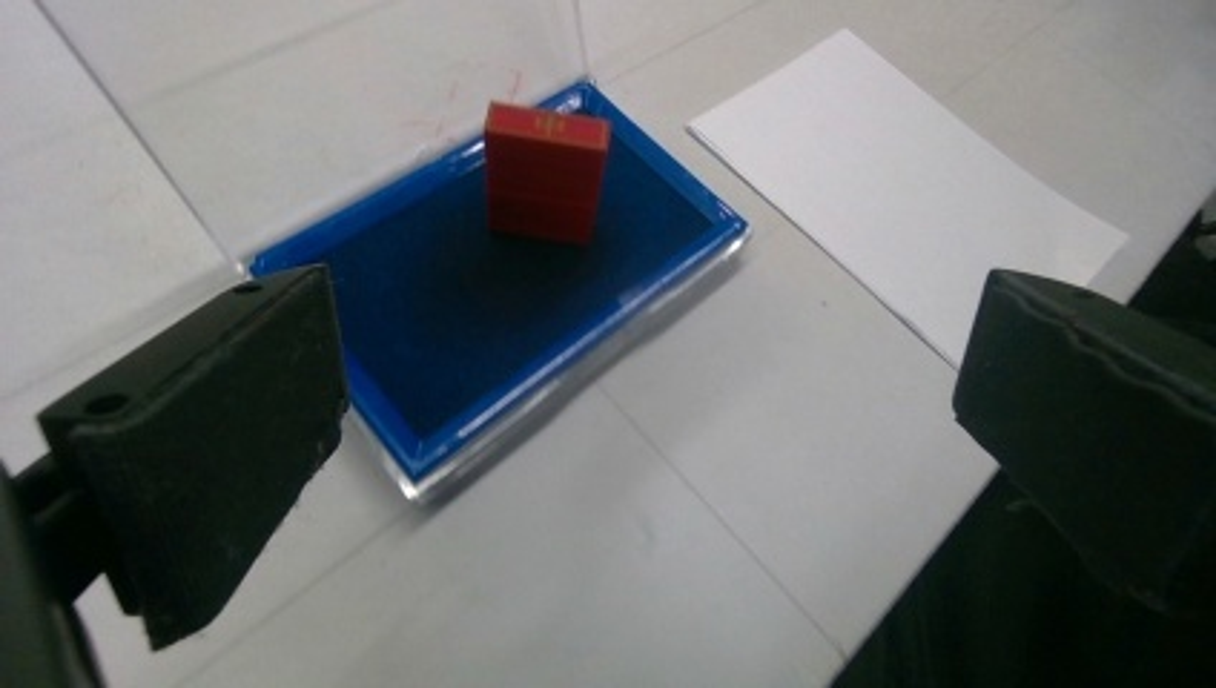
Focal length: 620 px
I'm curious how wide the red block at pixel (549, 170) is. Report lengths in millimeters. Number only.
32
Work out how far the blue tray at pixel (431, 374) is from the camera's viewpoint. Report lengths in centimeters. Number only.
17.1
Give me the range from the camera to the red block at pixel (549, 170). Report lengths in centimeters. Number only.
16.8
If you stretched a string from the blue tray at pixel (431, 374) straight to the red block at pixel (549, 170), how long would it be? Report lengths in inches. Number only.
2.5
